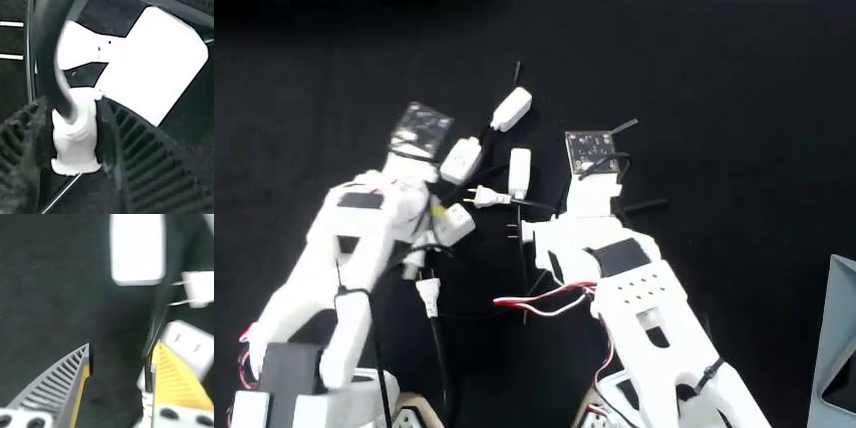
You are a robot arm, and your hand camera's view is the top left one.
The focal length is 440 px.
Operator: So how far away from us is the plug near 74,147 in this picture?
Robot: 12.6 cm
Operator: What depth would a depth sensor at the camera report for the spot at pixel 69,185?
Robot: 17.5 cm
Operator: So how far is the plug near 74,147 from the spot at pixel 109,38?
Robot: 5.3 cm
